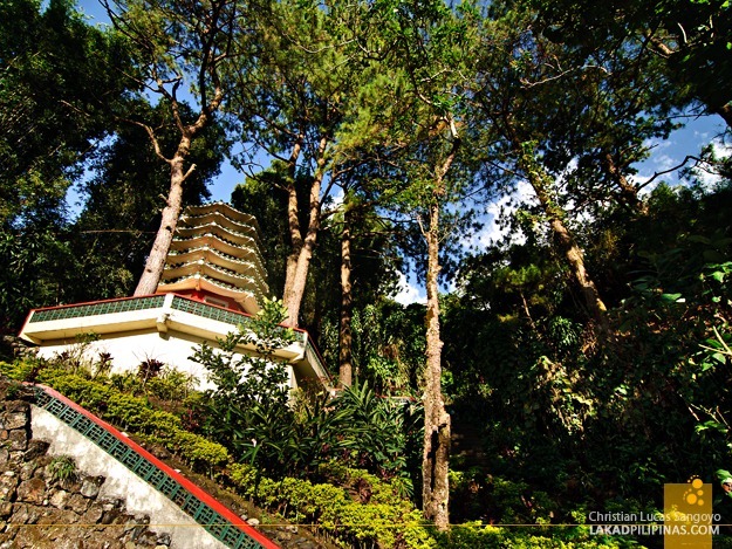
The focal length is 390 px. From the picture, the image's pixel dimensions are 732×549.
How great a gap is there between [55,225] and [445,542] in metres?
17.4

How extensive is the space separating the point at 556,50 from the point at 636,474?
10254mm

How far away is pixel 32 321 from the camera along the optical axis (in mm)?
11186

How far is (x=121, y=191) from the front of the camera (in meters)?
18.0

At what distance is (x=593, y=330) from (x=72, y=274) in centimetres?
1690

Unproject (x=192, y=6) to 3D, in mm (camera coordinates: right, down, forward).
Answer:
(-6630, -10257, 14990)

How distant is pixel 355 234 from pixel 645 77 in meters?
11.2

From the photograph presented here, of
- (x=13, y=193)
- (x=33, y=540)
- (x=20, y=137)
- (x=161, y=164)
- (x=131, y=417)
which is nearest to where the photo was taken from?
(x=33, y=540)

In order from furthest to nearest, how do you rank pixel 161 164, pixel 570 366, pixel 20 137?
pixel 161 164, pixel 20 137, pixel 570 366

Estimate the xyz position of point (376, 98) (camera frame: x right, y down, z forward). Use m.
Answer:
(0.34, -5.62, 12.57)

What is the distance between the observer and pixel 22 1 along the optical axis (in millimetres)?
14786

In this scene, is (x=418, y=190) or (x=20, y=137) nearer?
(x=418, y=190)

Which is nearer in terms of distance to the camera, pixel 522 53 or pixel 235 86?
pixel 522 53

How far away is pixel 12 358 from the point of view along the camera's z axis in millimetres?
9203

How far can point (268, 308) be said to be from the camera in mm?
7662

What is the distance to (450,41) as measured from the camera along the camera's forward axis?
370 inches

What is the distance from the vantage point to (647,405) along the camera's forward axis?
7.23m

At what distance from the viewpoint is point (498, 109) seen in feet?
39.9

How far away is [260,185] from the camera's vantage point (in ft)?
70.7

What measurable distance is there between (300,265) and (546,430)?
9.58 metres

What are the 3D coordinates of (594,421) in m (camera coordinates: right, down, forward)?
(4.75, 3.07, 8.21)

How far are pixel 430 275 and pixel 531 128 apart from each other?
265 inches
